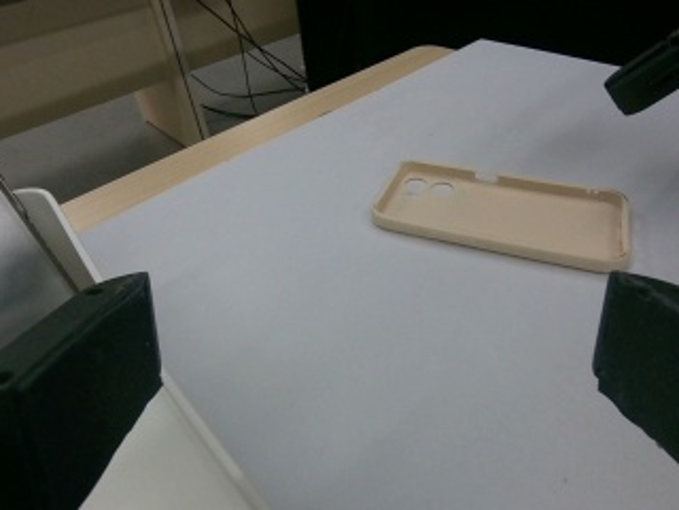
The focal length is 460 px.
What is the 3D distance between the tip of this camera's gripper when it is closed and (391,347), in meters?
0.152

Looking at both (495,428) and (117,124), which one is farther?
(117,124)

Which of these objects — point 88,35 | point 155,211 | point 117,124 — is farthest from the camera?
point 117,124

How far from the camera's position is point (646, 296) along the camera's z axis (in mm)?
79

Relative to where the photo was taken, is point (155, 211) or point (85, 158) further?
point (85, 158)

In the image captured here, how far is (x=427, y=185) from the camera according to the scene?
374mm

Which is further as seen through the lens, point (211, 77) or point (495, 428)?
point (211, 77)

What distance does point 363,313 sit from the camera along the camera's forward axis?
278 millimetres

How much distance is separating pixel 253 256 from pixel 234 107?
6.215 ft

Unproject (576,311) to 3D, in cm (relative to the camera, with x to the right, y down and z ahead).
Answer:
(13.8, 3.3, 26.7)

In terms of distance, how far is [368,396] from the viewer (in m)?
0.236

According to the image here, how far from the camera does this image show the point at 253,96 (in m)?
2.110

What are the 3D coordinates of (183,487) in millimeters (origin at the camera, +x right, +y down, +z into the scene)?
(-71, 106, 208)

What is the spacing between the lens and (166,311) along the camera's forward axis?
29.2cm

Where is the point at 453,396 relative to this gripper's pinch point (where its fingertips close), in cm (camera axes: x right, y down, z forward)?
(4.8, 6.4, 11.8)

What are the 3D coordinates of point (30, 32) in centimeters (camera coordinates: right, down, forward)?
(-86.8, -62.4, 128.3)

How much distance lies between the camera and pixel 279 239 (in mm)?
339

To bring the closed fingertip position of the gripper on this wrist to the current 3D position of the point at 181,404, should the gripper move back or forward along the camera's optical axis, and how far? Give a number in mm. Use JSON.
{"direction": "forward", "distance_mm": 20}

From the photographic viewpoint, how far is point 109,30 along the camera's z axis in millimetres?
1399

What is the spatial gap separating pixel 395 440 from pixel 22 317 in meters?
0.196

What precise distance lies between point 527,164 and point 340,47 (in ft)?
4.252

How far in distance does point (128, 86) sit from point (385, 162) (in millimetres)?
1419

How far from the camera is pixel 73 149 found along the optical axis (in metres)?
1.971

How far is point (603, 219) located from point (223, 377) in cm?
27.8

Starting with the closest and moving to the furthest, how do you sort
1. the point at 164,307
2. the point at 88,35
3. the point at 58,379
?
the point at 58,379 → the point at 164,307 → the point at 88,35

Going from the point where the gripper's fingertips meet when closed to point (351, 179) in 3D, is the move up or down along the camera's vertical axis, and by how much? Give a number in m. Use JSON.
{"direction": "up", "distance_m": 0.071}

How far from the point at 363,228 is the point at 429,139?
0.143m
